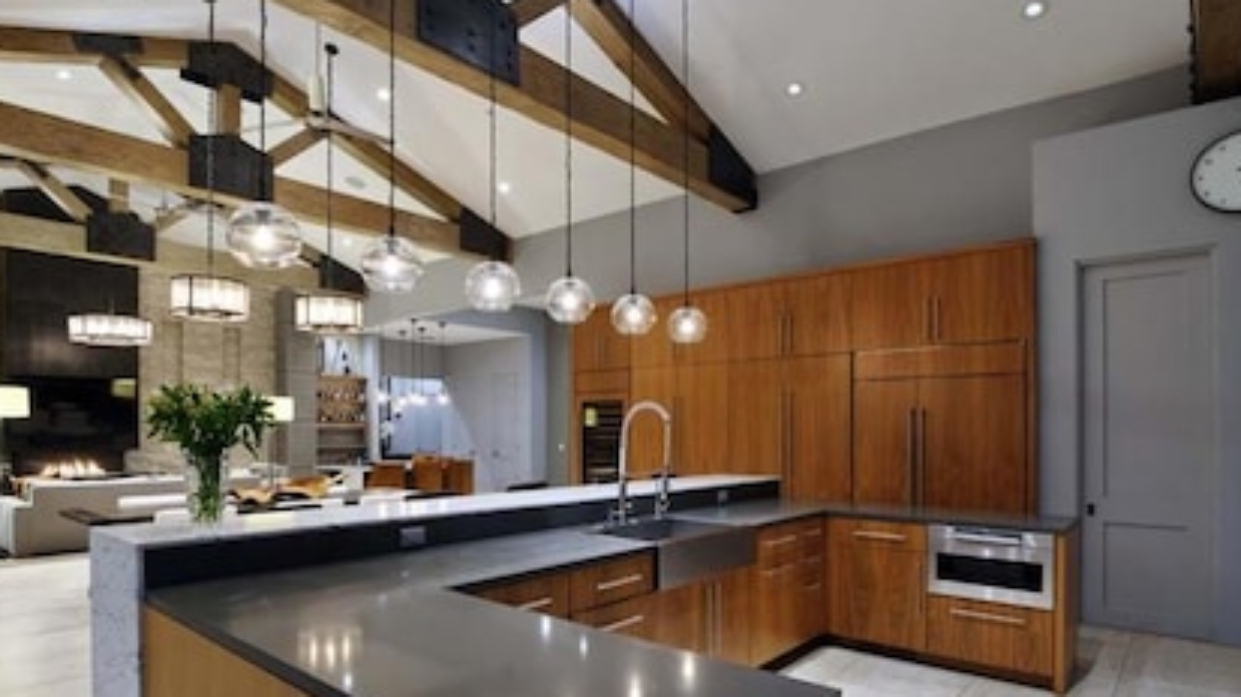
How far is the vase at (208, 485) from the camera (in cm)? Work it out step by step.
Endpoints: (206, 454), (206, 524)
Physical size: about 24.3 cm
Apparent size = 524 - 454 = 70 px
Focal length: about 720 px
Distance from the camera = focal length * physical size / apparent size = 720 * 24.3 / 70 = 249.9 cm
